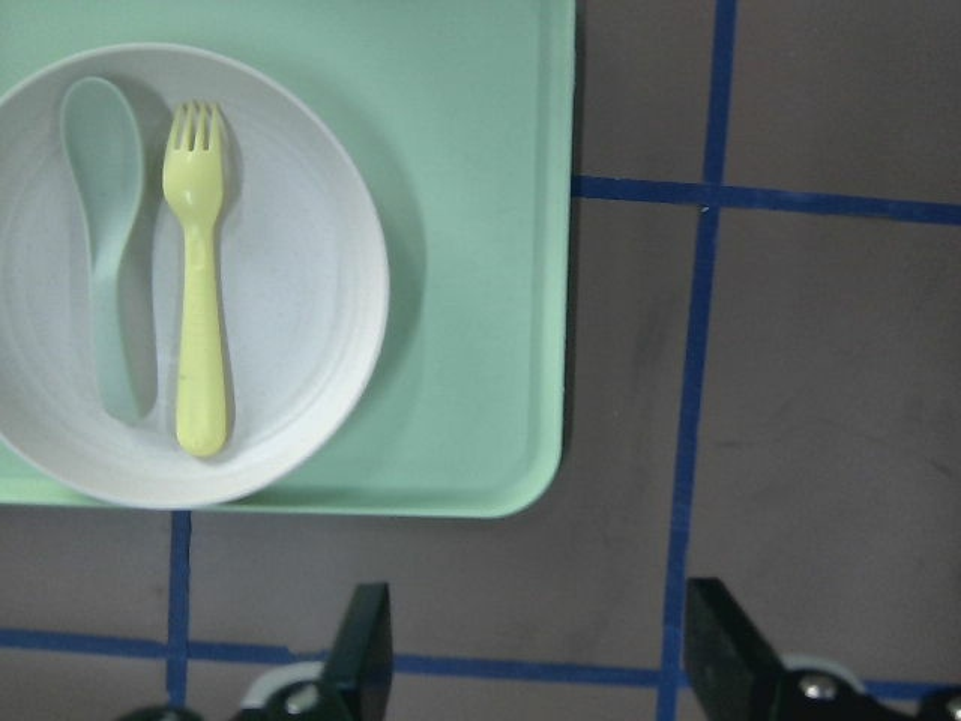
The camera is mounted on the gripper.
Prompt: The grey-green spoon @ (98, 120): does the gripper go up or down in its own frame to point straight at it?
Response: up

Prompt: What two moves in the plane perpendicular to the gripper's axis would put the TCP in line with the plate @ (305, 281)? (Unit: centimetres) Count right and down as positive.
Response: (-9.7, -7.8)

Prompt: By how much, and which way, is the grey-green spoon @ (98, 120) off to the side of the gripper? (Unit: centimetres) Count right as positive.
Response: -18.4

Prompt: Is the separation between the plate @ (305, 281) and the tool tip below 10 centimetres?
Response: No.

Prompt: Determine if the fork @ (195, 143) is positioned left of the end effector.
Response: Yes.

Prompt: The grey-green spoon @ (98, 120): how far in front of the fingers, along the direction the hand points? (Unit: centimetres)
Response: 16.1

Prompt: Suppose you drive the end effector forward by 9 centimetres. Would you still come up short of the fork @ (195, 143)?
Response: Yes.

